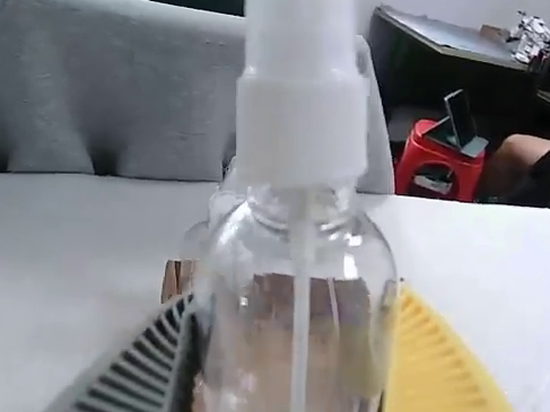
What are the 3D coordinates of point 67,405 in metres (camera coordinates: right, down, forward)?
(-0.034, 0.032, 0.084)

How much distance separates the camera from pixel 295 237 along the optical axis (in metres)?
0.094

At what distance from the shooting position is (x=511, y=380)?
39.6 centimetres

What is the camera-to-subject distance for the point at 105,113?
0.471 meters

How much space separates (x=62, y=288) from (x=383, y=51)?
2.003m

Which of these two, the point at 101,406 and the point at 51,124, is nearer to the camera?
the point at 101,406

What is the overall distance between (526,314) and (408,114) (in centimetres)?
172.1

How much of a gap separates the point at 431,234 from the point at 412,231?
2.2cm

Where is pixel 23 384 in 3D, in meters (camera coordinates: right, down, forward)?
(-0.153, 0.108, 0.316)

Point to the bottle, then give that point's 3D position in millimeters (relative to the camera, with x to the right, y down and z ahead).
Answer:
(295, 344), at (4, 26, 97)

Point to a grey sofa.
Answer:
[47, 85]

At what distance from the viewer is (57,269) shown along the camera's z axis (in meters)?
0.405

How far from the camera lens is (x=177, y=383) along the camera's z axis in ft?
0.300

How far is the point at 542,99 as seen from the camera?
73.15 inches

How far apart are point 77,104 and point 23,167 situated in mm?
89

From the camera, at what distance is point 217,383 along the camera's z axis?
106mm

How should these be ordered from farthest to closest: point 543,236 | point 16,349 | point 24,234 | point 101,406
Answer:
point 543,236, point 24,234, point 16,349, point 101,406

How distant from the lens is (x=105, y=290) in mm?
396

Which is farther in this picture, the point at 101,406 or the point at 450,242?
the point at 450,242
